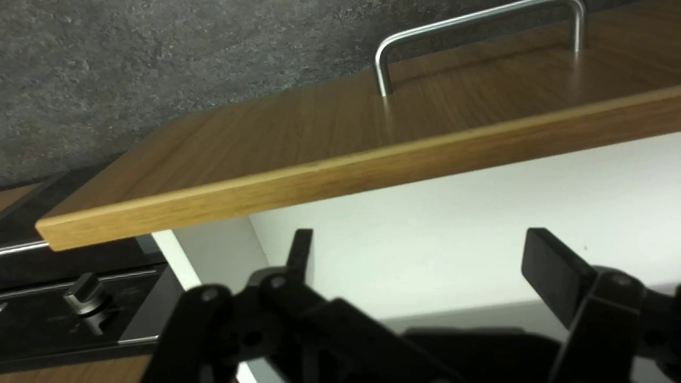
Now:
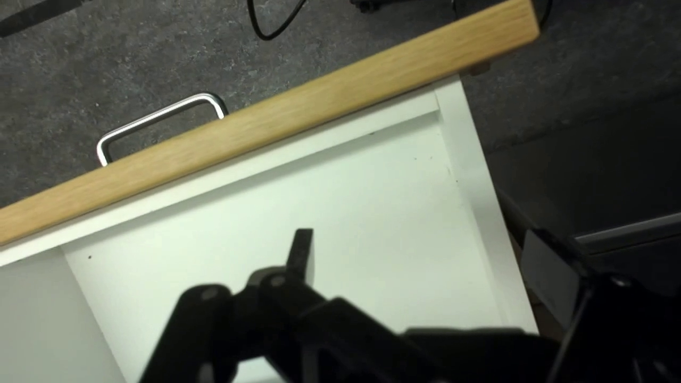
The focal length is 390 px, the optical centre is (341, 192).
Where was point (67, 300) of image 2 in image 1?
[247, 242]
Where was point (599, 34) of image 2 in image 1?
out of view
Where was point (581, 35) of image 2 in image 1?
out of view
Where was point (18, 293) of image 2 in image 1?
[221, 243]
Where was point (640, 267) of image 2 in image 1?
out of view
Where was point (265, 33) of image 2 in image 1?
out of view
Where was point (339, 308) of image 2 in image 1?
on the gripper
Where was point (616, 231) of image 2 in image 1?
out of view
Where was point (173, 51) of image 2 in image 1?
out of view
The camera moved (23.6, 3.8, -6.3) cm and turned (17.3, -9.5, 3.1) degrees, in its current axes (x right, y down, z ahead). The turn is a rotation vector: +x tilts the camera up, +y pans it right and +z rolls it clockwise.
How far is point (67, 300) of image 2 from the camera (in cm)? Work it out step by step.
Same point in image 1: (247, 242)
Lens distortion: small
Without the rotation = (247, 242) rotated by (-17.3, 9.5, -3.1) degrees = (315, 371)
Parallax in x = 315 - 67 = 248 px
Pixels from centre = 315 - 341 = -26 px
Depth = (focal length · move right - pixels from centre · move ahead) / parallax = (390 · 23.6 - (-26) · (-6.3)) / 248 = (9204 - 163.8) / 248 = 9040.2 / 248 = 36.5 cm
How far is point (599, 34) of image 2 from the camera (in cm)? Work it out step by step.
Same point in image 1: out of view, so can't triangulate
Depth ≈ 87.3 cm
